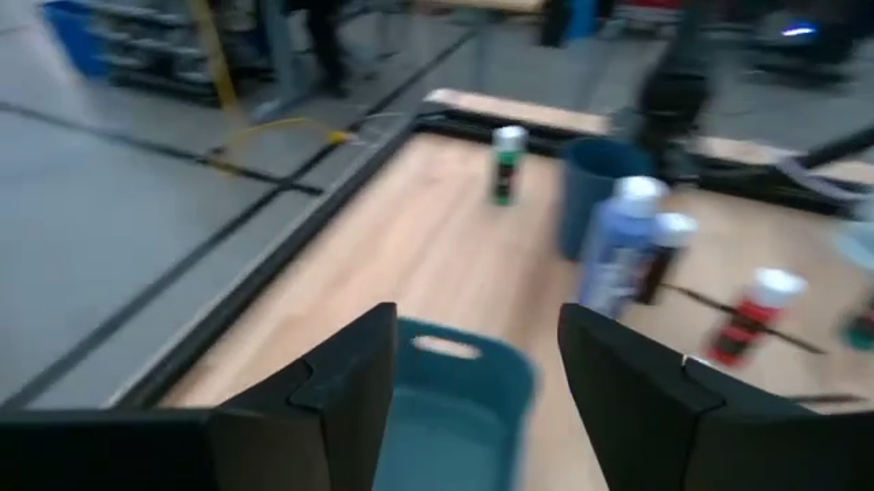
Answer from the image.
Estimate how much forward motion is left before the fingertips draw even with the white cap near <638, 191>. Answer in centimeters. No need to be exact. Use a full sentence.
The approach-axis offset between the TCP and the white cap near <638, 191> is 23 cm.
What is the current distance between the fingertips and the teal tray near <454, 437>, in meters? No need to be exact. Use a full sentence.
Right now, the teal tray near <454, 437> is 0.27 m from the gripper tips.
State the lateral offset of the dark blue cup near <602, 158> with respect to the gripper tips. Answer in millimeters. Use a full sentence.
The side-to-side move that centers the gripper on the dark blue cup near <602, 158> is 162 mm to the right.
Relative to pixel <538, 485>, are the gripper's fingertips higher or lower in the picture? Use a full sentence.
The gripper's fingertips are higher in the picture.
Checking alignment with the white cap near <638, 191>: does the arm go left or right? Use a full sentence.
Compared with the jaws, the white cap near <638, 191> is off to the right.
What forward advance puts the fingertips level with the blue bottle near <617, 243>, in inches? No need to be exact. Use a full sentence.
Along the gripper's pointing direction, the blue bottle near <617, 243> lies ahead of the fingertips by 9 in.
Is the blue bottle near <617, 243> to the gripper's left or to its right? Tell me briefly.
The blue bottle near <617, 243> lies to the gripper's right.
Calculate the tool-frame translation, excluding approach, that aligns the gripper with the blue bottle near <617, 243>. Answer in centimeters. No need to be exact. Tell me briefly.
Shift 13 cm to the right and 6 cm down.
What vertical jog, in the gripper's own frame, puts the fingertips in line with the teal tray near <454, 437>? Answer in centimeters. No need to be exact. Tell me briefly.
Shift 20 cm down.
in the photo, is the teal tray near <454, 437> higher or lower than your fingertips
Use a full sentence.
The teal tray near <454, 437> is lower in the photo.
